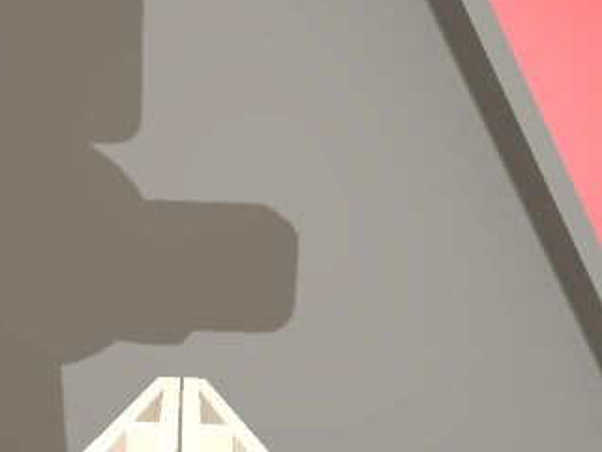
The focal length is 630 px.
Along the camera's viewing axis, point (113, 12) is 6 inches out.
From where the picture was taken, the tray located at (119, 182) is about 6 inches away.
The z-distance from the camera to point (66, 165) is 6 inches.
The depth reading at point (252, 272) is 6 inches.
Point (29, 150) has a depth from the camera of 6 inches.
